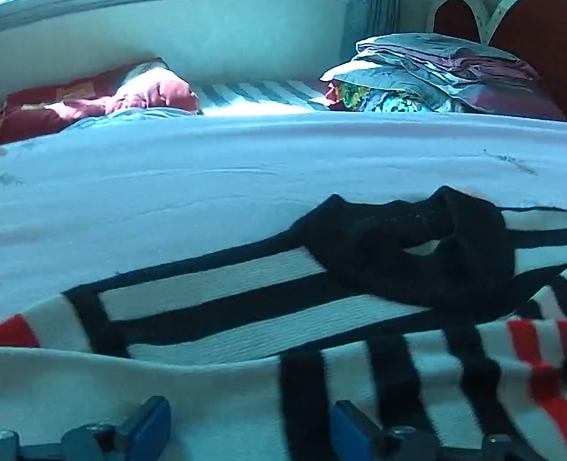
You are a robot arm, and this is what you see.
When pixel <396, 360> and pixel <163, 76> are compared by distance to the camera, the closer is pixel <396, 360>.
From the viewpoint of this photo, pixel <253, 69> is 70 in away.
Relative to the camera, pixel <304, 367> sits at a depth of 7 in.
